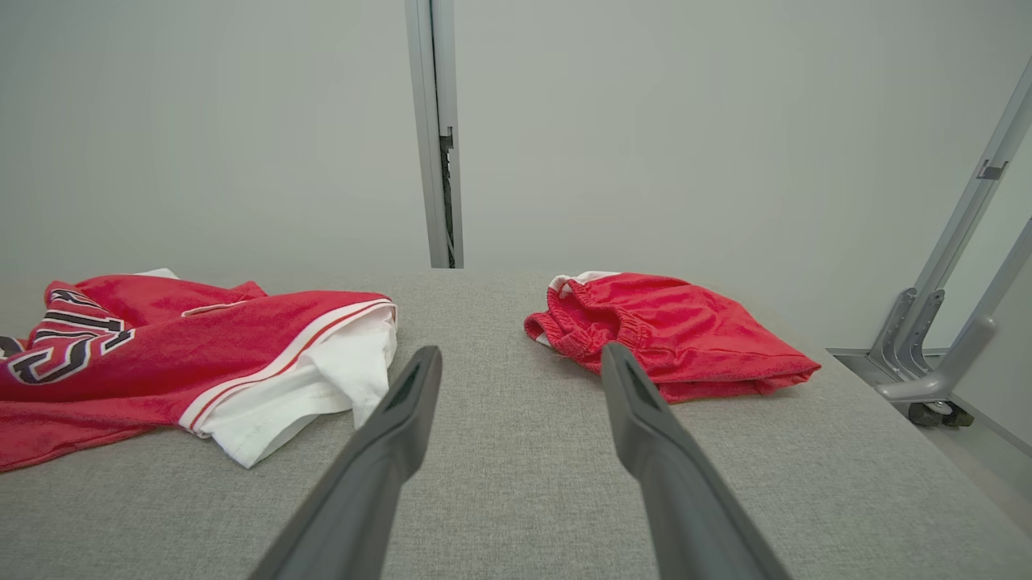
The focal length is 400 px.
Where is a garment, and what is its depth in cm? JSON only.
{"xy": [707, 353], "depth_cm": 26.5}
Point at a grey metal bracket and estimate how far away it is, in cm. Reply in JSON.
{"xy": [912, 349], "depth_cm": 82.6}
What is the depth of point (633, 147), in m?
0.57
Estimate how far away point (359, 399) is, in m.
0.22
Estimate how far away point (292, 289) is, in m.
0.37
